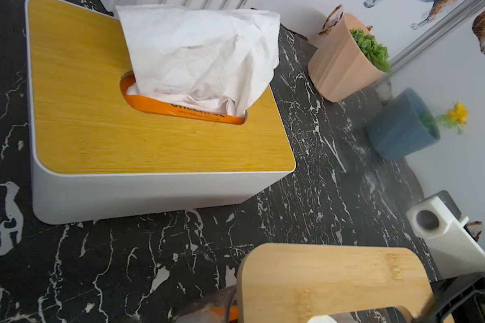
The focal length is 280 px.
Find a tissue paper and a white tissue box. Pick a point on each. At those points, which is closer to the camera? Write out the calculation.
Tissue paper: at (202, 55), depth ≈ 20.6 cm
White tissue box: at (120, 161), depth ≈ 17.5 cm
Comparison: 17.5 < 20.6
Answer: white tissue box
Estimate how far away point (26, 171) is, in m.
0.218
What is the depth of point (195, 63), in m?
0.209
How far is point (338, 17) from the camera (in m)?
0.669
